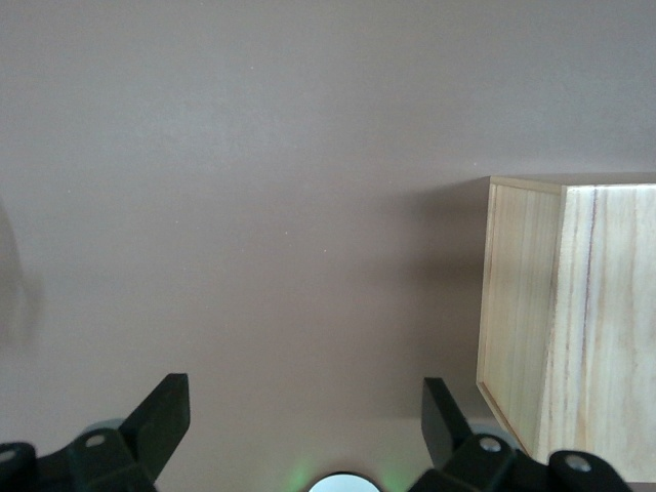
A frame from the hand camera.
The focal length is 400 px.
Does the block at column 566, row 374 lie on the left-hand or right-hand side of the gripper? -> Right
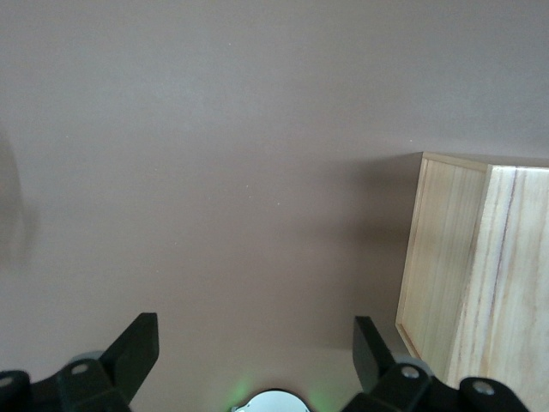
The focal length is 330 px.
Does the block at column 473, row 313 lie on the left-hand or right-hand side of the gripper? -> Right
